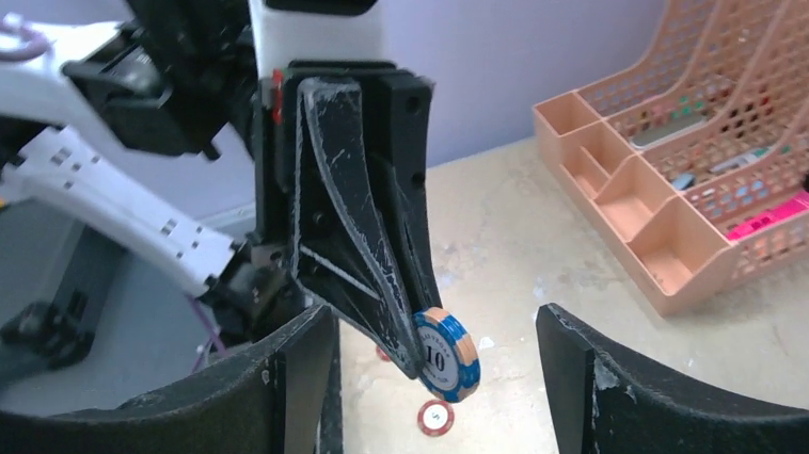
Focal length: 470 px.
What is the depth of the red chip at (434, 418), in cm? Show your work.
Physical size ≈ 3.9 cm
Edge pixels: (417, 418), (454, 418)
Apparent size = 454 - 417 = 37 px
Distance = focal length * physical size / apparent size = 470 * 3.9 / 37 = 49.5 cm
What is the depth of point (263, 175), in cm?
19.8
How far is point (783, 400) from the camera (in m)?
0.428
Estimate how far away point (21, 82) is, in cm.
29.1
